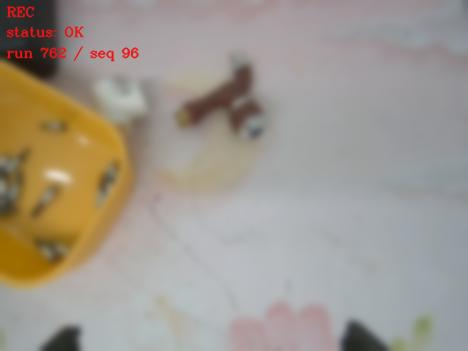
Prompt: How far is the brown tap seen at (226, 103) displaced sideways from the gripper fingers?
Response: Right by 0.020 metres

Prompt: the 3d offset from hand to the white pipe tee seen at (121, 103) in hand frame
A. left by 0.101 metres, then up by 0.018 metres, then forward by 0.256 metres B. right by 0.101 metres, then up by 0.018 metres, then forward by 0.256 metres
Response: A.

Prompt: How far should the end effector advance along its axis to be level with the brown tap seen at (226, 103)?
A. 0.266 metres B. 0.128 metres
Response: A.

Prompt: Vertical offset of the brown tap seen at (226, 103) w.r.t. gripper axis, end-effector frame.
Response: Up by 0.016 metres

